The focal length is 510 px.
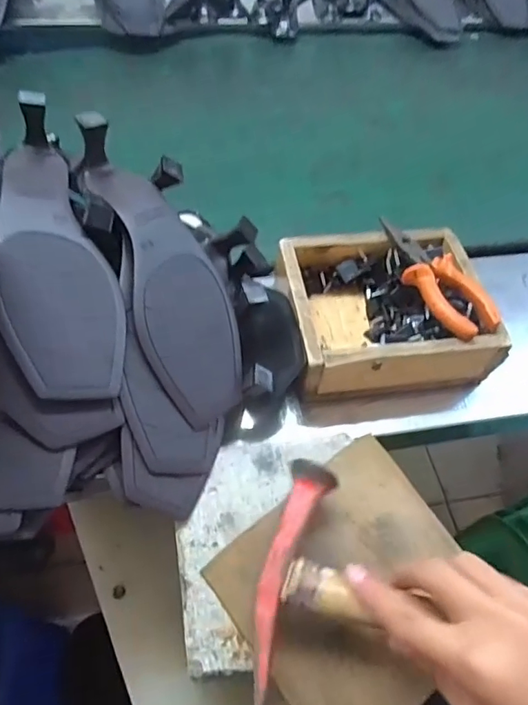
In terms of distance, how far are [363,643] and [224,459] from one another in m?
0.154

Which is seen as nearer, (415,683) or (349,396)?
(415,683)

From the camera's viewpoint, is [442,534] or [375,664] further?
[442,534]

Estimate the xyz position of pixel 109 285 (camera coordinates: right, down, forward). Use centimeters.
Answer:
(-11.0, -4.8, 36.2)

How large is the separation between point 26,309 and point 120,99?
60.6 centimetres

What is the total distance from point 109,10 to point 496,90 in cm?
64.2

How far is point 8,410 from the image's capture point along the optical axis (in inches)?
12.66

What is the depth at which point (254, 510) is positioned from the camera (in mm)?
368

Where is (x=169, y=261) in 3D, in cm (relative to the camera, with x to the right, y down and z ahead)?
(-7.1, -6.9, 38.3)

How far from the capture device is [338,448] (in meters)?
0.399

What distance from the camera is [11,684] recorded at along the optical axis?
0.764 metres

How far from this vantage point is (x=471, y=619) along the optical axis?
0.839 feet

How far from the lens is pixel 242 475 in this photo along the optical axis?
1.254ft

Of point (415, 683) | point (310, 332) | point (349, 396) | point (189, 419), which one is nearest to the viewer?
point (415, 683)

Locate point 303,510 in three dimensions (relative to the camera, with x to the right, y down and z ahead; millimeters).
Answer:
(26, 104, 334)

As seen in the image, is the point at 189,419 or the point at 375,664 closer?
the point at 375,664

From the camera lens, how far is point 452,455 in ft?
4.277

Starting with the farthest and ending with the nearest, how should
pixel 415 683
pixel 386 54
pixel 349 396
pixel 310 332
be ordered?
pixel 386 54, pixel 349 396, pixel 310 332, pixel 415 683

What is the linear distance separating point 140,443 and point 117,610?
0.685ft

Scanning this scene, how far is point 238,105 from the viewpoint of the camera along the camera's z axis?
79.3cm

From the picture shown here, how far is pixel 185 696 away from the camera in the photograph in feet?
1.472

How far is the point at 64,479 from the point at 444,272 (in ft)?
1.171

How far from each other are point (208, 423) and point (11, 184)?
230 mm
